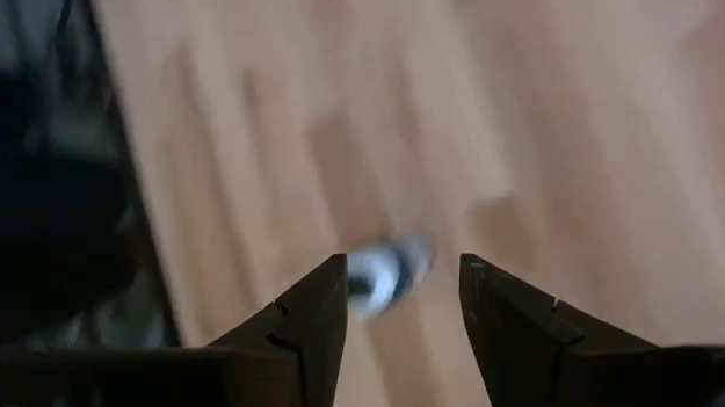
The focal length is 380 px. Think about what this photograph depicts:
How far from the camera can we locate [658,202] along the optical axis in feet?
0.705

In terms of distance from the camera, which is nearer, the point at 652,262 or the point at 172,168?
the point at 652,262

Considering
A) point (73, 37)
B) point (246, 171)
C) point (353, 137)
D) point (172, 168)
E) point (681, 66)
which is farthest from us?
point (73, 37)

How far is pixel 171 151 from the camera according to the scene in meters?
0.358

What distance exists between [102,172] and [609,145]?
0.448m

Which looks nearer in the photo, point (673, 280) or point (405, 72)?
point (673, 280)

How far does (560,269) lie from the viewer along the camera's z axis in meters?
0.234

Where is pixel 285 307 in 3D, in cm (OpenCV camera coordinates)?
(-1.5, 2.0, 7.2)

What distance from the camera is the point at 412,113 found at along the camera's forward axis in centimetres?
26.9

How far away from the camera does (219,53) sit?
33.6 cm

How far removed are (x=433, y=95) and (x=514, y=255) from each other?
0.123m

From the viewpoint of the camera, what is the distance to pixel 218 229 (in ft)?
1.101

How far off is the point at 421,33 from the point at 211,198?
225 mm

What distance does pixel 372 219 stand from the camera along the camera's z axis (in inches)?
11.07

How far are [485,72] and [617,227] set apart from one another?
0.421ft

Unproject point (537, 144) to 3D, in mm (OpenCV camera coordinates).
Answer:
(113, -38, 239)

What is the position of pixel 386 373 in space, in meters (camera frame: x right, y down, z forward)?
(0.018, 0.127, 0.277)

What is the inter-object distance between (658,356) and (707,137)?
0.780ft

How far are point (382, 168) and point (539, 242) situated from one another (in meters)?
0.119

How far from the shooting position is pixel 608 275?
224 millimetres

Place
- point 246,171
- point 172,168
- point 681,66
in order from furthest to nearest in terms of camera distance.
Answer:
point 172,168
point 246,171
point 681,66

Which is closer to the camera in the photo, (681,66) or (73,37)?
(681,66)

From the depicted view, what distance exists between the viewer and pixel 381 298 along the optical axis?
0.193 meters
